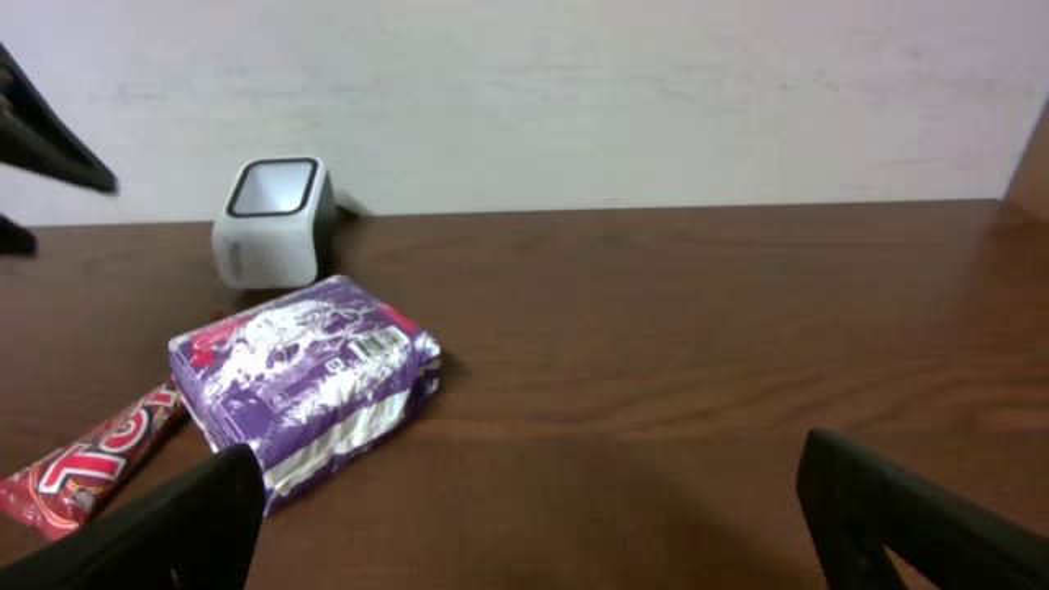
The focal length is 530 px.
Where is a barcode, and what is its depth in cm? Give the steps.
Position in the image: (377, 343)
Edges: (357, 352), (401, 333)
Size in the image = sqrt((401 - 357)^2 + (352 - 333)^2) = 48 px
True size ≈ 2.8 cm
Depth = focal length * true size / size in the image = 530 * 2.8 / 48 = 30.9 cm
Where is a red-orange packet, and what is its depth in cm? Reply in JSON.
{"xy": [56, 492], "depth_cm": 26.7}
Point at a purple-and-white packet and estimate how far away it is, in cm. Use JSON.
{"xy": [304, 376], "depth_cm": 28.1}
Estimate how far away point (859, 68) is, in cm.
53.5
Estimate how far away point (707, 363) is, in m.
0.37
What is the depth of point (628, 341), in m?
0.40
